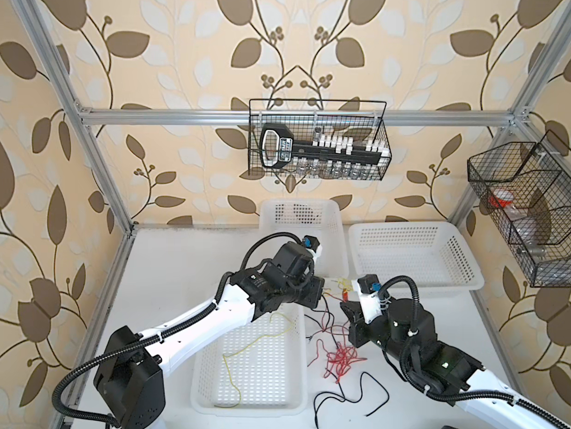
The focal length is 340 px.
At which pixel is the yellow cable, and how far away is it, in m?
(283, 332), 0.949 m
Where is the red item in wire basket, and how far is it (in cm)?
(503, 203), 82.5 cm
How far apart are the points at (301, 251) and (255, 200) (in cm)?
61.1
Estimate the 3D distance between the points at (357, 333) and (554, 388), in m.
0.565
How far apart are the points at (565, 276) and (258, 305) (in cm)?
60.2
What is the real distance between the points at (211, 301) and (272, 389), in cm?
43.1
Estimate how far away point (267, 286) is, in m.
0.577
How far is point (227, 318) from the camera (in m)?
0.523
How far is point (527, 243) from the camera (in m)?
0.746
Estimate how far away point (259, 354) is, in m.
0.923
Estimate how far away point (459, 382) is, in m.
0.521
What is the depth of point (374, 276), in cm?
64.2
